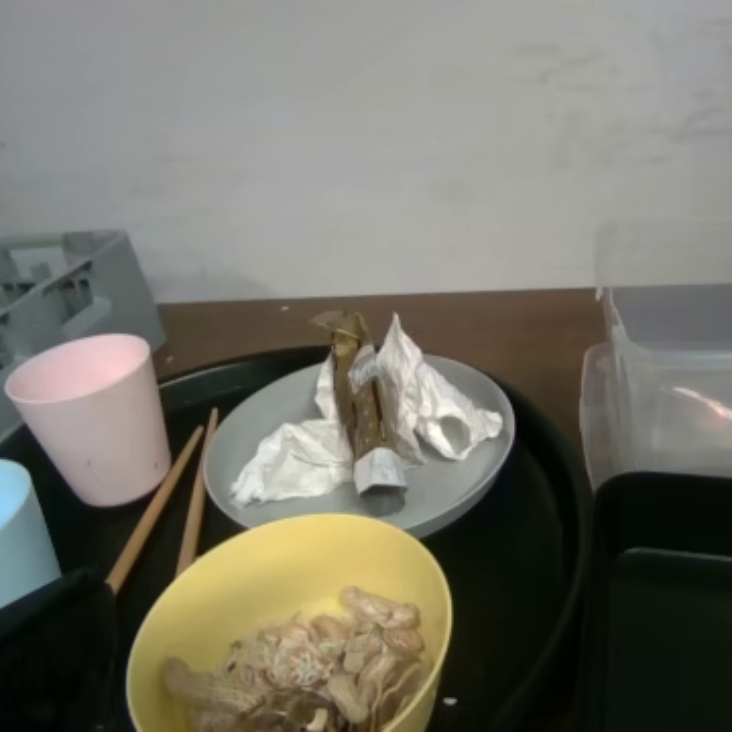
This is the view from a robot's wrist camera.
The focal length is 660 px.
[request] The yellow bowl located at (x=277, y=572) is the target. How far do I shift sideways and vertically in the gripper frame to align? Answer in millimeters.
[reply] 67 to the left, then 137 down
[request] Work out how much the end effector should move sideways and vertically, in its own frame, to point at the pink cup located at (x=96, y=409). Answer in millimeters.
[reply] 176 to the left, then 97 down
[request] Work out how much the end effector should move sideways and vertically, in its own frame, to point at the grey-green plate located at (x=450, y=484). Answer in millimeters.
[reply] 14 to the right, then 146 down
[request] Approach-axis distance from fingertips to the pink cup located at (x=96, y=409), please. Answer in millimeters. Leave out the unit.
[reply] 236
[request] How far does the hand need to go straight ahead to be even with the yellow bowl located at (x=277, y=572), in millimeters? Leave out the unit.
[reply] 159
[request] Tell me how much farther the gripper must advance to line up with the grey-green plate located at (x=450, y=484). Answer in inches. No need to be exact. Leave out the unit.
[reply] 9
